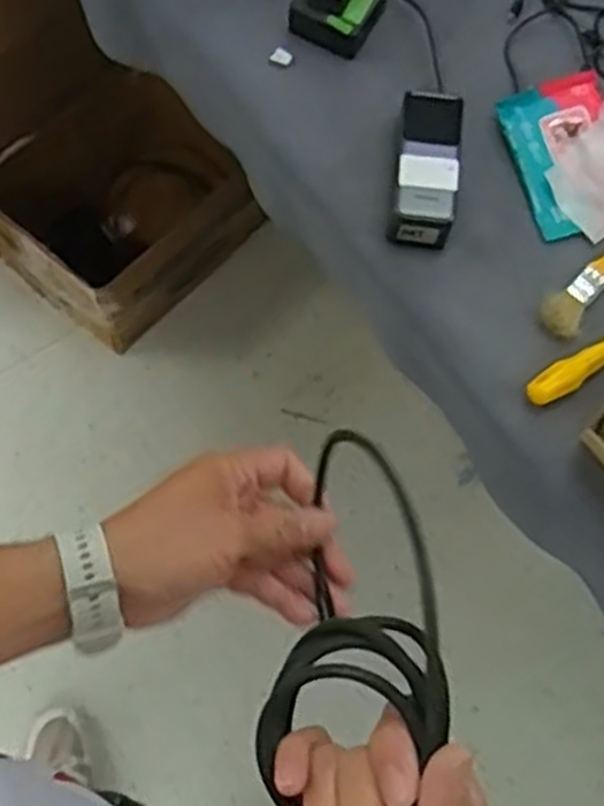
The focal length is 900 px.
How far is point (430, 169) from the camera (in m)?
0.767
